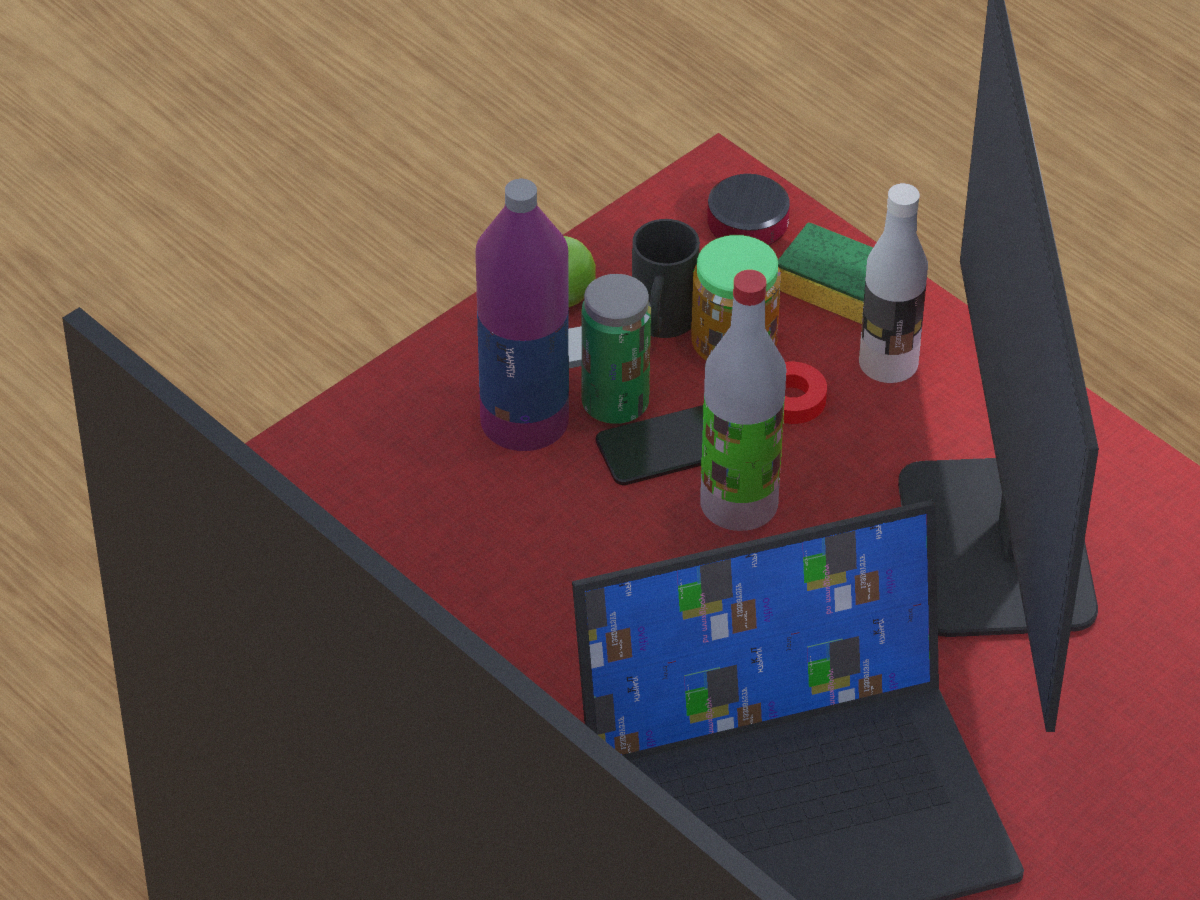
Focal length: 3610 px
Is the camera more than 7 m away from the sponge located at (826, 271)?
no

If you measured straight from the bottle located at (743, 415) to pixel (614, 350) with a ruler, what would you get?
0.19 m

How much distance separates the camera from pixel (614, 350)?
3.50 m

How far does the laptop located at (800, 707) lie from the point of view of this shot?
3.30 m

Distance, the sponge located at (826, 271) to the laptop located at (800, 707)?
0.56 m

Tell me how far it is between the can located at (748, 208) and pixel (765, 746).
0.69 m

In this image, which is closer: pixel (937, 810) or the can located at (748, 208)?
pixel (937, 810)

